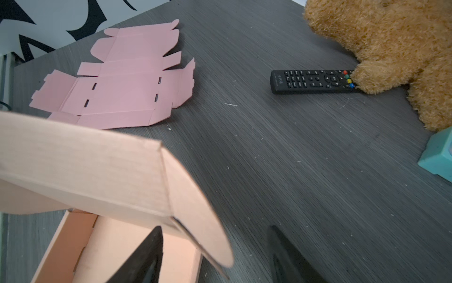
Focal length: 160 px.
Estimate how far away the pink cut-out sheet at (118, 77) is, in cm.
31.4
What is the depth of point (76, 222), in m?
0.18
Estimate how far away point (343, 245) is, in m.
0.18
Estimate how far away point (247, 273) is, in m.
0.18
